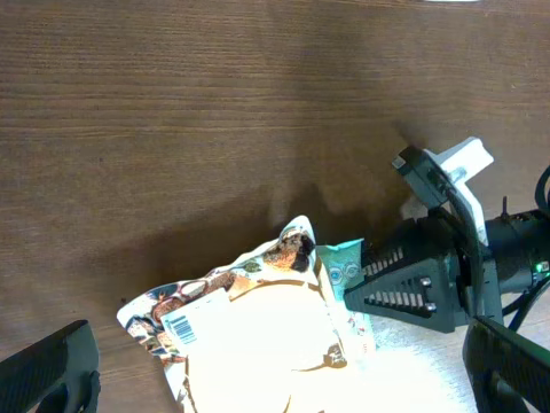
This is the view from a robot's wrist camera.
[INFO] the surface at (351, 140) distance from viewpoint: 33.5 centimetres
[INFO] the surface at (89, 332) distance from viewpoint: 9.2 centimetres
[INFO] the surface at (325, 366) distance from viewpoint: 31.1 centimetres
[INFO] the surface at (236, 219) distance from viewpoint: 30.9 centimetres
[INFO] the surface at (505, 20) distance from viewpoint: 37.7 centimetres
